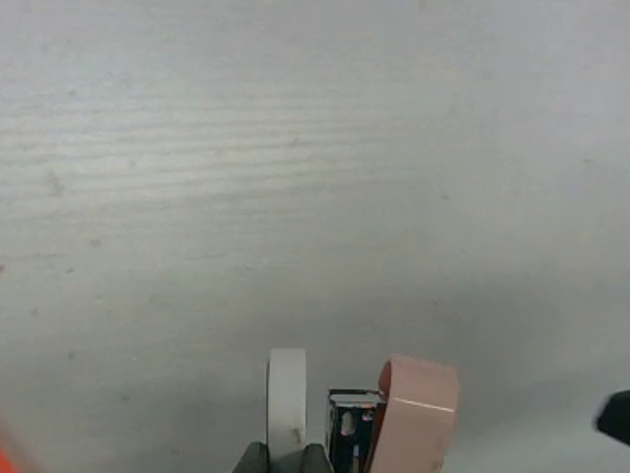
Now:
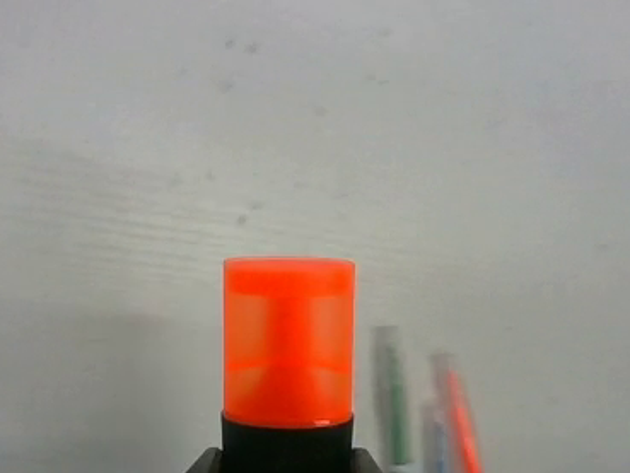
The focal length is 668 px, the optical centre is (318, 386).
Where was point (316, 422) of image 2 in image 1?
moved
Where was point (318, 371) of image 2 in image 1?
moved
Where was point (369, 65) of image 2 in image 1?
out of view
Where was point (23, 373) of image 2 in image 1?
out of view
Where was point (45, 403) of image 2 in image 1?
out of view
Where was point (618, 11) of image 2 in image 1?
out of view
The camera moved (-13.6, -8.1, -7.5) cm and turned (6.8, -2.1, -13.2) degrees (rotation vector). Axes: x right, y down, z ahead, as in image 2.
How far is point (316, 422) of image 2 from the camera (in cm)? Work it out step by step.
Same point in image 1: it moved, so can't triangulate
Estimated depth ≈ 13.0 cm
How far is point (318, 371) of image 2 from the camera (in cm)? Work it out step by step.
Same point in image 1: it moved, so can't triangulate
Estimated depth ≈ 12.8 cm
